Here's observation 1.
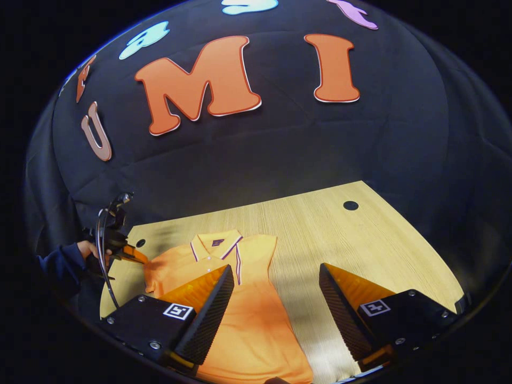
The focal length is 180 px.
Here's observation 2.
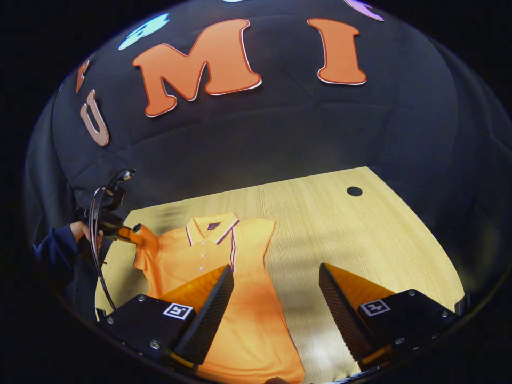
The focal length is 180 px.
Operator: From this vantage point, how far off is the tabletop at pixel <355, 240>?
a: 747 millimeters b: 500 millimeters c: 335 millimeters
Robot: c
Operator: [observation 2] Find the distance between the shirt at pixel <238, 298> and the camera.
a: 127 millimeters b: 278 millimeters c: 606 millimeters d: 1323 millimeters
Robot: b
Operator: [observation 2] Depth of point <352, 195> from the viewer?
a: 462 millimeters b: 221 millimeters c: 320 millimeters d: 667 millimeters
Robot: a
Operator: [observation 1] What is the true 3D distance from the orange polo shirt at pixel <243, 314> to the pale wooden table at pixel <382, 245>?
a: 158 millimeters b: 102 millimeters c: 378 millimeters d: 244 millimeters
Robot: c
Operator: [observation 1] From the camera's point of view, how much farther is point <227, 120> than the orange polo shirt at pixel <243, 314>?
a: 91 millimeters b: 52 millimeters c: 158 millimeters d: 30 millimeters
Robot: c
